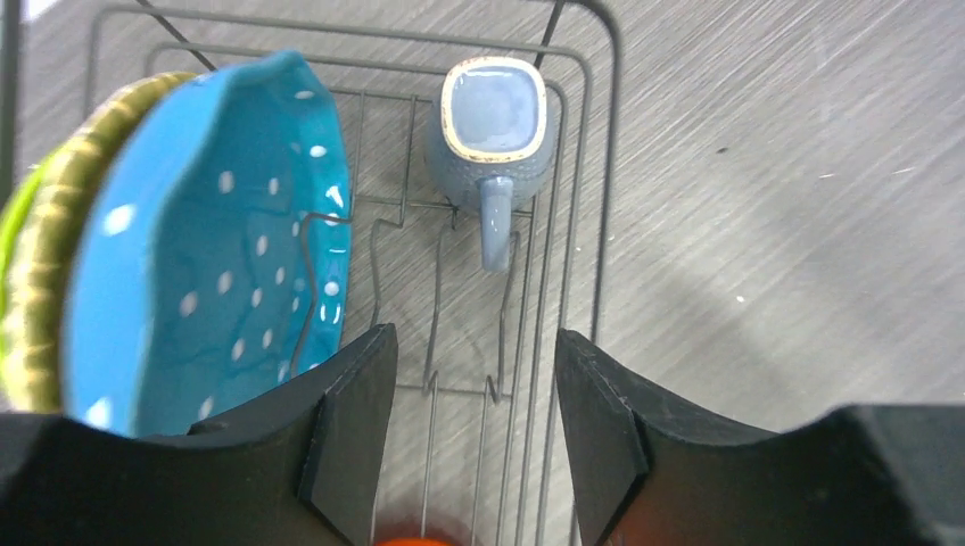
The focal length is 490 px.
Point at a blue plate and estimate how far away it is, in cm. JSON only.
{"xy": [189, 312], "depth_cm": 15.7}
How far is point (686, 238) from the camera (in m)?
0.311
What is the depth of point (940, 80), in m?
0.308
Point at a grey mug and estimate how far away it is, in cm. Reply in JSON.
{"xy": [491, 127], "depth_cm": 19.7}
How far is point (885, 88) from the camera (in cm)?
30.8
